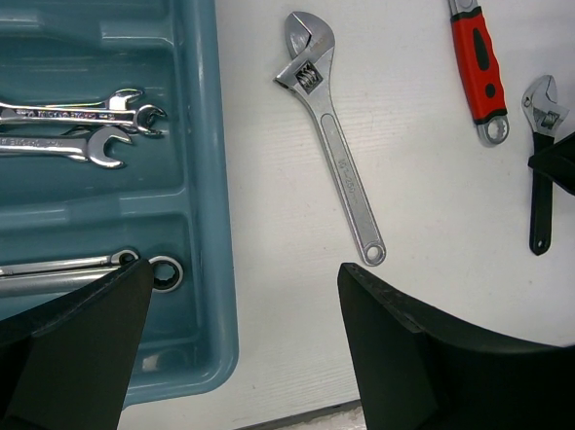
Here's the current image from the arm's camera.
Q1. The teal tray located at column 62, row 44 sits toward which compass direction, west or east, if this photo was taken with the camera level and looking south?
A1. east

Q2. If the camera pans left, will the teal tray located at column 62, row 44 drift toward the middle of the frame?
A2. yes

